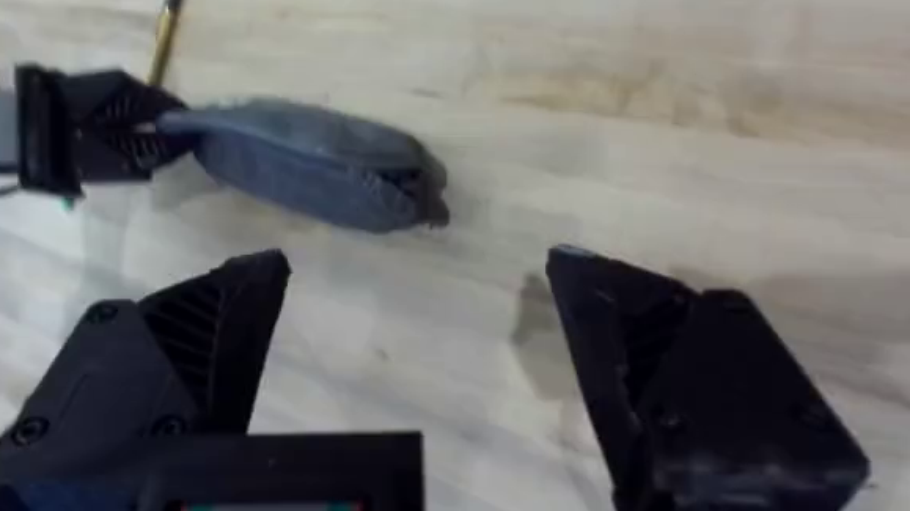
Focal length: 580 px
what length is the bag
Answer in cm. 22.5 centimetres.
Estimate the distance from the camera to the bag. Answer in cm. 39.0 centimetres.
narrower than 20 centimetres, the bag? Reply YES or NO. YES.
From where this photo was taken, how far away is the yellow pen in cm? 59.0 centimetres.
